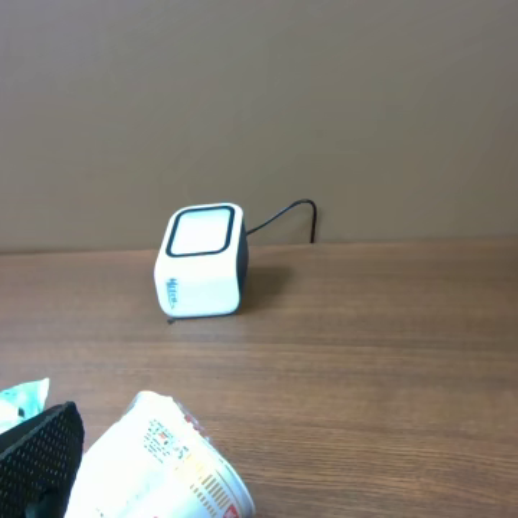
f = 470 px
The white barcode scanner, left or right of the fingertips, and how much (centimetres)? Left by 11.1 cm
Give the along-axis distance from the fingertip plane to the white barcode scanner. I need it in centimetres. 37.5 cm
